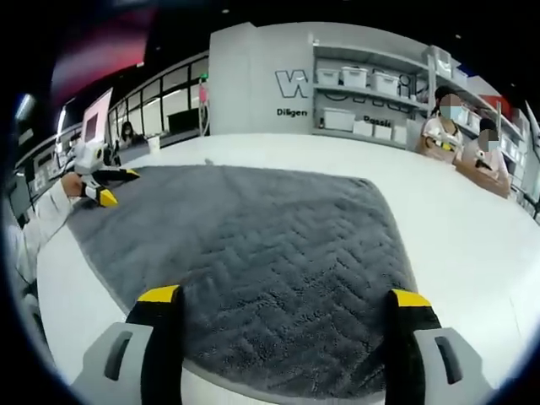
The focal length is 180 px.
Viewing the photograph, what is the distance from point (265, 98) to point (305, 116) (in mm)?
686

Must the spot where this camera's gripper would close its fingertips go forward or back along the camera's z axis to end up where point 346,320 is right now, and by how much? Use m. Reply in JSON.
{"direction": "back", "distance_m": 0.037}

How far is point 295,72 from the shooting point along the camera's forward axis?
6.759ft

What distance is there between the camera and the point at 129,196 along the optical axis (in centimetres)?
25.7

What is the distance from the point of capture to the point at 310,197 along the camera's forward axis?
0.24 metres

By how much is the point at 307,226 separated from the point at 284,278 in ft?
0.22

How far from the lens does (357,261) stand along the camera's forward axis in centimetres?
13.3

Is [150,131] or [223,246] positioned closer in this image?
[223,246]

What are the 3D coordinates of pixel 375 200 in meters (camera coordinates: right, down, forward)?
(0.138, -0.015, 0.232)

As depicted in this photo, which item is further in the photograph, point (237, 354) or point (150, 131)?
point (150, 131)

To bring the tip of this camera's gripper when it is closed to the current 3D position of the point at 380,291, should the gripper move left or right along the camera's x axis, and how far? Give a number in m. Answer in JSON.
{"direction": "right", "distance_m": 0.061}

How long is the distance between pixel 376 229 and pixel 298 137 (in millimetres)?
801

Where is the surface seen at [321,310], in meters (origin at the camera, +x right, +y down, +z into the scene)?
(0.026, 0.063, 0.098)

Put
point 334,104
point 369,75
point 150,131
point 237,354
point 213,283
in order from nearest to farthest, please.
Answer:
point 237,354 < point 213,283 < point 369,75 < point 334,104 < point 150,131

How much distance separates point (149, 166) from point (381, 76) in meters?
2.25

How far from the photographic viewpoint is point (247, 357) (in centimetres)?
7.2

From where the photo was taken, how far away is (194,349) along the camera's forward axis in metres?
0.07

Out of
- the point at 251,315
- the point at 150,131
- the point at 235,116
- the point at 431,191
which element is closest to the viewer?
the point at 251,315

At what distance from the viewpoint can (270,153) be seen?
19.31 inches

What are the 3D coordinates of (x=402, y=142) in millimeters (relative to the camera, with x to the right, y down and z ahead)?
(1606, -902, 1823)

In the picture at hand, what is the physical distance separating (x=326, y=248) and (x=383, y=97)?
226.0cm

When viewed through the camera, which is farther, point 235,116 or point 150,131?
point 150,131

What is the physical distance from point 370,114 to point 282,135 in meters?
2.02

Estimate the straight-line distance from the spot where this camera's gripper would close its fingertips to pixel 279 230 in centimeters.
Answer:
5.9

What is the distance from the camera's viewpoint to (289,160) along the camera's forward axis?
419 mm

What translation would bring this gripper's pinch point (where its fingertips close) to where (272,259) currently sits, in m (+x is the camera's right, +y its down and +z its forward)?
(-0.018, -0.016, 0.012)

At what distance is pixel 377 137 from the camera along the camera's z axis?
1.92 metres
